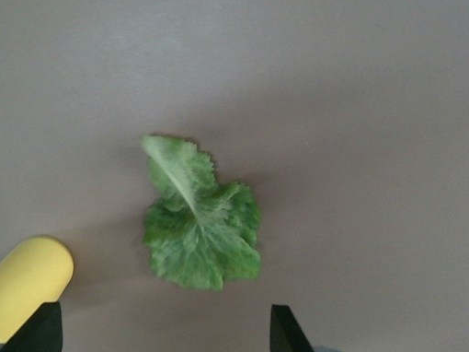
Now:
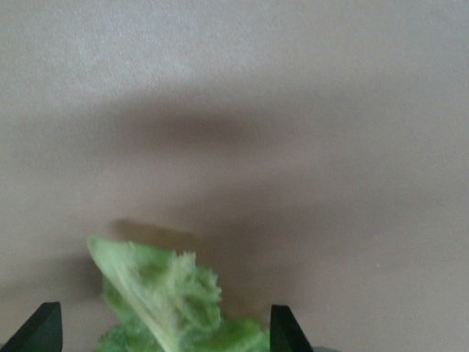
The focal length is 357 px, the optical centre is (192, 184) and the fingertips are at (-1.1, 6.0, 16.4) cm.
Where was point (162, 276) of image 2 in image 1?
[178, 153]
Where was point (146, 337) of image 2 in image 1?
[175, 198]
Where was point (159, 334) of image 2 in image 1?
[181, 189]
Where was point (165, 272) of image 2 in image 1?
[179, 151]
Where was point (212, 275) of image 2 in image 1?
[207, 156]
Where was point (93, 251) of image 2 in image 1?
[141, 141]
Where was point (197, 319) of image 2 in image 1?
[201, 181]
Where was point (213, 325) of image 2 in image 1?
[211, 184]
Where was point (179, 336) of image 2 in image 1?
[193, 193]
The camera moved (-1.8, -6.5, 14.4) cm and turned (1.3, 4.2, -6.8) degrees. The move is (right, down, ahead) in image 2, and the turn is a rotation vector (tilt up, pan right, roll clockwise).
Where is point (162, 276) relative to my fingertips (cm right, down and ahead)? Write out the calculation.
Match in image 1: (178, 153)
Lens distortion: small
Corrected for the turn = (178, 153) rotated by (-1.3, -4.2, 6.8) degrees = (155, 158)
Shift in y = 158 - 276 = -118 px
Pixels from centre = 158 - 184 = -26 px
Depth = (focal length * move down - pixels from centre * move ahead) / shift = (357 * (-6.5) - (-26) * 14.4) / (-118) = (-2320.5 - (-374.4)) / (-118) = -1946.1 / (-118) = 16.5 cm
Right of the camera = (x - centre x) * depth / focal length = (162 - 192) * 16.5 / 357 = -1.4 cm
Down from the camera = (y - centre y) * depth / focal length = (276 - 184) * 16.5 / 357 = 4.3 cm
Offset = (right, down, depth) - fingertips = (-1.4, 4.3, 16.5) - (-1.1, 6.0, 16.4) = (-0.3, -1.7, 0.1) cm
Between the fingers? maybe
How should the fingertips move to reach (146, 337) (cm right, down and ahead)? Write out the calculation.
Match in image 1: (175, 198)
Lens distortion: small
Corrected for the turn = (175, 198) rotated by (-1.3, -4.2, 6.8) degrees = (147, 203)
Shift in y = 203 - 337 = -134 px
Pixels from centre = 203 - 184 = 19 px
Depth = (focal length * move down - pixels from centre * move ahead) / shift = (357 * (-6.5) - 19 * 14.4) / (-134) = (-2320.5 - 273.6) / (-134) = -2594.1 / (-134) = 19.4 cm
Right of the camera = (x - centre x) * depth / focal length = (146 - 192) * 19.4 / 357 = -2.5 cm
Down from the camera = (y - centre y) * depth / focal length = (337 - 184) * 19.4 / 357 = 8.3 cm
Offset = (right, down, depth) - fingertips = (-2.5, 8.3, 19.4) - (-1.1, 6.0, 16.4) = (-1.4, 2.3, 3.0) cm
Between the fingers? no
